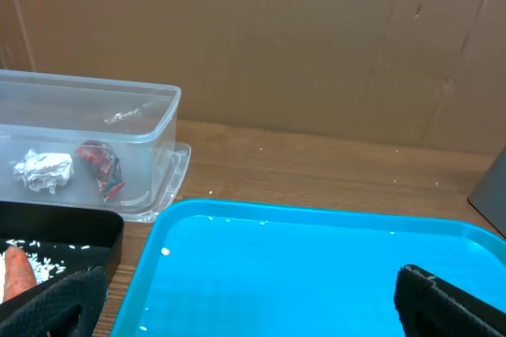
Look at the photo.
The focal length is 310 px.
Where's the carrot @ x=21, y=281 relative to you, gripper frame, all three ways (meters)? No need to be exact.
0.18 m to the left, then 0.11 m down, then 0.10 m forward
